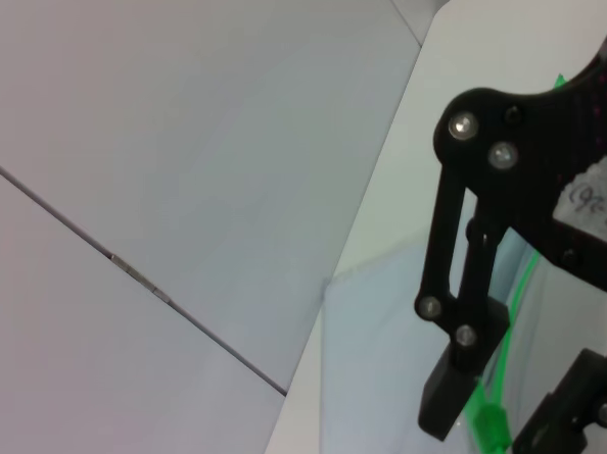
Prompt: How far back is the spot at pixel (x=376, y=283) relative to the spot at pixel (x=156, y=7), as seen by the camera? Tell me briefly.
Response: 7.0 cm farther.

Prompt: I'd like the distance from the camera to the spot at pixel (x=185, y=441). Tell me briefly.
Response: Roughly 38.6 cm.

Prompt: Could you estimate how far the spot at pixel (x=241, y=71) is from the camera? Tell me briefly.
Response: 45.3 cm, roughly.

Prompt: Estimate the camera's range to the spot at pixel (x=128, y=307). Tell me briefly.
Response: Approximately 36.5 cm.

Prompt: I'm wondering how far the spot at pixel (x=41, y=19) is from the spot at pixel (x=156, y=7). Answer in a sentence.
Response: They're about 8.1 cm apart.

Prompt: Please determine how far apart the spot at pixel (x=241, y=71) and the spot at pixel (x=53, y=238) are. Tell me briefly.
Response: Approximately 18.9 cm.

